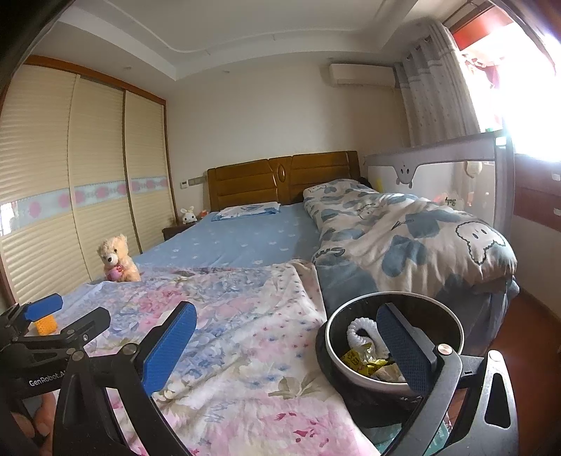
whats closer to the camera the point at x=369, y=197 or the point at x=215, y=109
The point at x=369, y=197
For this image, determine the depth of the point at x=135, y=206.
1.85 m
What's the straight distance from the point at x=139, y=169 over to the point at x=242, y=169?
1.20 m
Now find how far the point at x=369, y=197 is from the point at x=135, y=206.
2.18 m
How far is the point at x=403, y=189 from where the picture was taken?
1.32 m
Using depth, how far is the point at x=215, y=109 from the point at x=403, y=189?
2.27 m
Next: the point at x=242, y=169 or the point at x=328, y=260, which is closer to the camera?
The point at x=328, y=260
